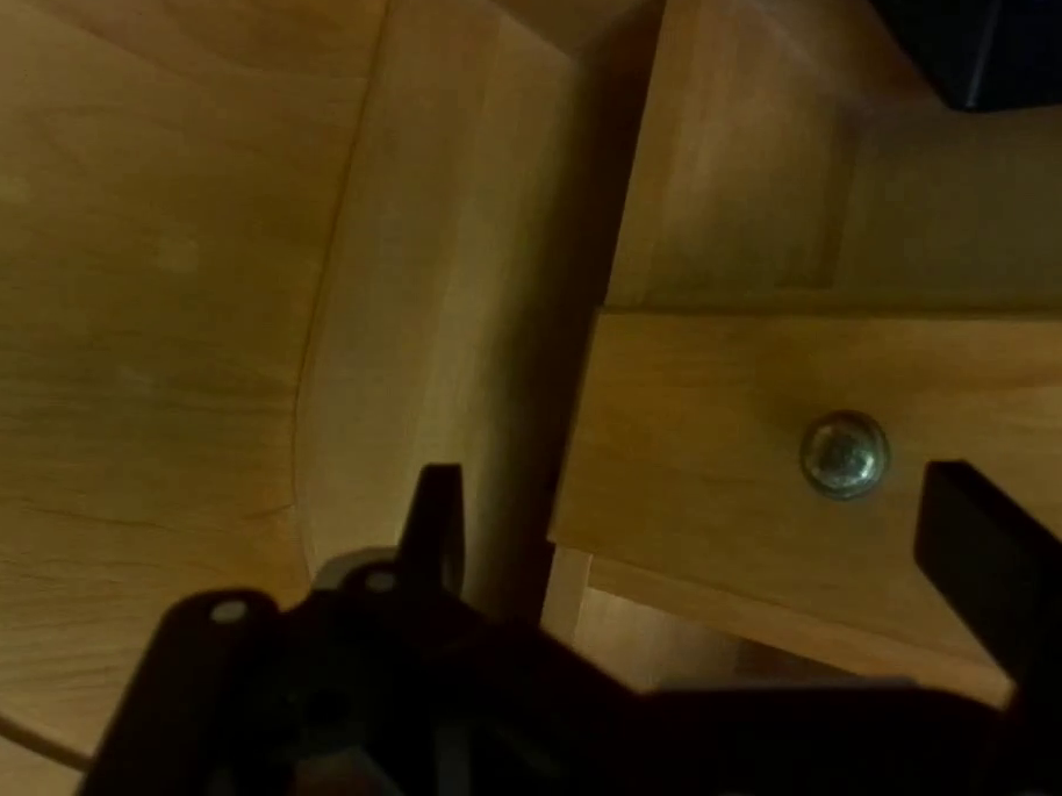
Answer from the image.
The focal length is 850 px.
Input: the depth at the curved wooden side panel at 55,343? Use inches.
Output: 10.9
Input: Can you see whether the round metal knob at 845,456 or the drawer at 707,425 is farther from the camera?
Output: drawer
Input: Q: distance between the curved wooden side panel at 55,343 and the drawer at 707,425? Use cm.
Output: 20.8
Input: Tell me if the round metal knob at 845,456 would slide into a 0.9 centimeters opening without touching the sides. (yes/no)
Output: No.
